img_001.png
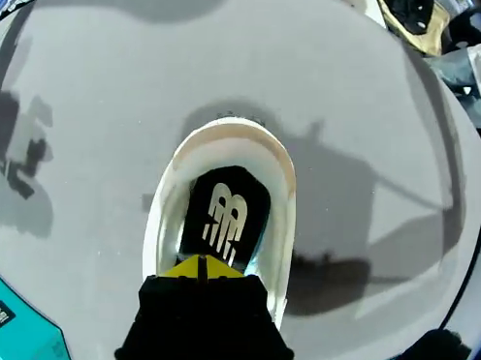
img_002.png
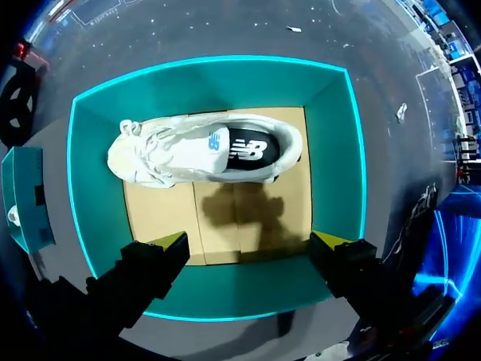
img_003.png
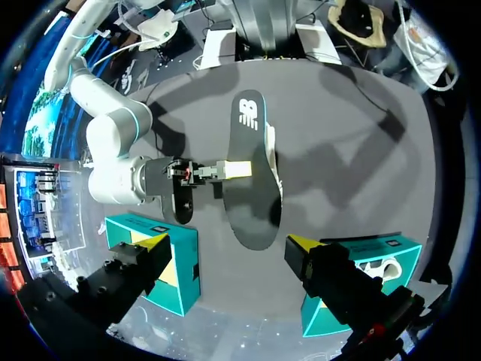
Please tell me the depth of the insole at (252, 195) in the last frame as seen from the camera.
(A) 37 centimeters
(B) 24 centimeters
B
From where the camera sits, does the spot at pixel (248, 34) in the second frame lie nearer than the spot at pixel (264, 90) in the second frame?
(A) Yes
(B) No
B
